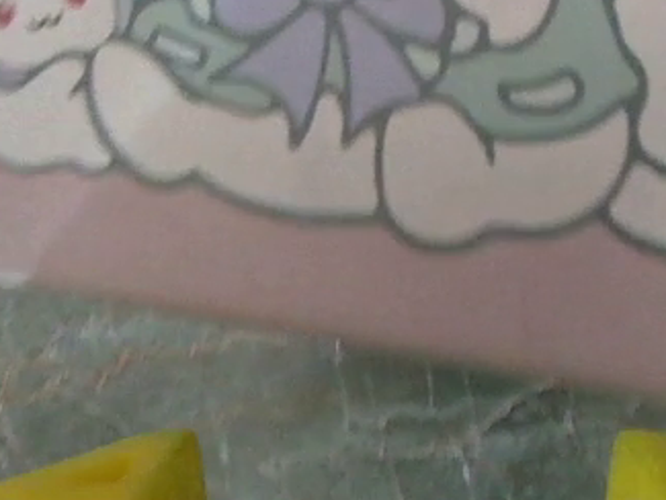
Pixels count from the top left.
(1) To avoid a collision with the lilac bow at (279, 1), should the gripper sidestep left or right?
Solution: right
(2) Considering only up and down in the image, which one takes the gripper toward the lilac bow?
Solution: up
